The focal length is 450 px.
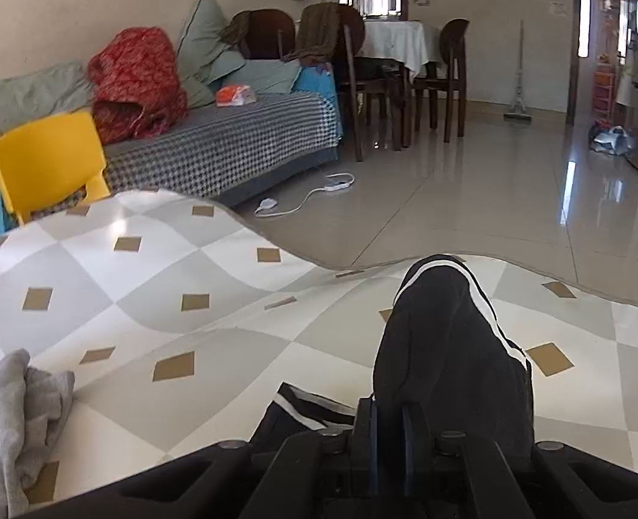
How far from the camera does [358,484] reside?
0.280 ft

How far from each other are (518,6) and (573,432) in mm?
4698

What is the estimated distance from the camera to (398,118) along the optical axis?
8.323ft

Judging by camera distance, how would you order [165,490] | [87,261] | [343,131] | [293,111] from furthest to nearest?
[343,131] > [293,111] > [87,261] > [165,490]

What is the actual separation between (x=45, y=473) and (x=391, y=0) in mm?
4896

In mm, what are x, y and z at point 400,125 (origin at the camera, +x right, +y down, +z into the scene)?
(463, -800, 2563)

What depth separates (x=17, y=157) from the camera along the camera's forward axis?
746 mm

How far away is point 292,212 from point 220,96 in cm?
60.3

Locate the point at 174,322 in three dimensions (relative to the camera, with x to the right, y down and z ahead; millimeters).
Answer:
(-214, 88, 640)

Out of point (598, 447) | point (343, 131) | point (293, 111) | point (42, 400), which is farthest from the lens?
point (343, 131)

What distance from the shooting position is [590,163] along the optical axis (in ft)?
8.164

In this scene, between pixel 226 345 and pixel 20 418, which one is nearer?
pixel 20 418

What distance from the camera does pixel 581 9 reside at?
3.517 m

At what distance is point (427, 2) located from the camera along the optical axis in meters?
4.025

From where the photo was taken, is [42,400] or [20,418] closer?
[20,418]

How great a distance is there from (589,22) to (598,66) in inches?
19.51

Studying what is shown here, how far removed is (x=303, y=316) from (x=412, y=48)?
89.72 inches

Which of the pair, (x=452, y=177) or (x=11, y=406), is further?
(x=452, y=177)

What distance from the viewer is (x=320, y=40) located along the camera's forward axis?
80.55 inches

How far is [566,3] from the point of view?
3549mm

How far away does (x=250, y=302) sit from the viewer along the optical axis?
0.693 meters

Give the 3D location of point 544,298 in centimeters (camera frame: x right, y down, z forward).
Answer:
(30.4, 4.9, 55.5)

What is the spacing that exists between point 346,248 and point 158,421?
39.82 inches
